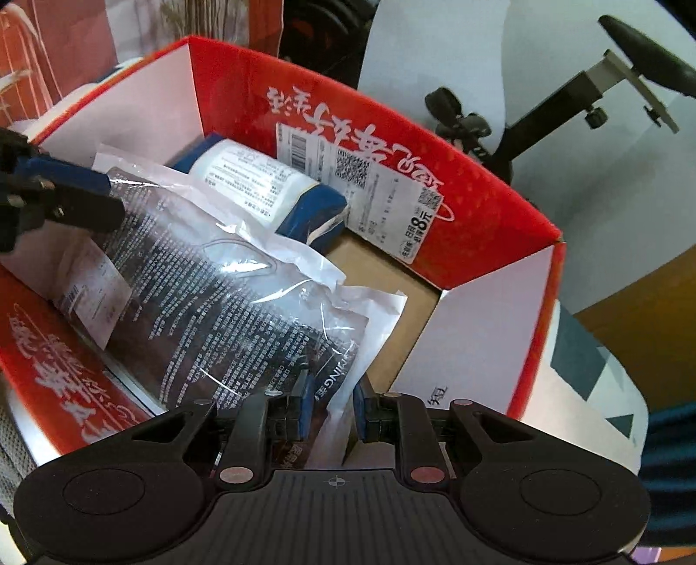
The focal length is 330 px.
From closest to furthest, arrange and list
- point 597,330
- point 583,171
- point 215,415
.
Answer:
point 215,415
point 597,330
point 583,171

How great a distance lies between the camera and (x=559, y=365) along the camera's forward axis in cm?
26.8

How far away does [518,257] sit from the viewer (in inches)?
7.06

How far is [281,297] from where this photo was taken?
0.167 meters

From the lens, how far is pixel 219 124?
0.773ft

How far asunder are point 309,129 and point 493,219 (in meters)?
0.132

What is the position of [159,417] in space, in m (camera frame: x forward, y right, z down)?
(0.081, -0.051, 0.033)

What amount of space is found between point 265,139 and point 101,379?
0.205 m

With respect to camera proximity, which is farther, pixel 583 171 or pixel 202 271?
pixel 583 171

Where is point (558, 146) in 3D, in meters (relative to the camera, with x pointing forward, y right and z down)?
(0.701, 0.660, -0.462)

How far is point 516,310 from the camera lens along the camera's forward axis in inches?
5.92

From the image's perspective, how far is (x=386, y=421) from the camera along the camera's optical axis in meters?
0.101

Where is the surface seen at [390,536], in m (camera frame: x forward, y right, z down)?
(0.045, 0.010, 0.040)

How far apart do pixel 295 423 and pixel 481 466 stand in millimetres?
62

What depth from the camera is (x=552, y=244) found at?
0.513ft

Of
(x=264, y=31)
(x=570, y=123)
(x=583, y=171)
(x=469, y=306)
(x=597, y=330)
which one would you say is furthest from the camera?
(x=583, y=171)

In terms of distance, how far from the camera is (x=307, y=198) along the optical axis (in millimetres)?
204

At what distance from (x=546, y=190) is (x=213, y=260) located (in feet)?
3.511

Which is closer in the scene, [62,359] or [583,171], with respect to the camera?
[62,359]

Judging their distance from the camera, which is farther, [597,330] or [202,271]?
[597,330]

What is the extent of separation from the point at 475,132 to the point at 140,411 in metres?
0.570

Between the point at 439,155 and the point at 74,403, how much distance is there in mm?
224

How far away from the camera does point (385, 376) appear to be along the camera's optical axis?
23.0cm
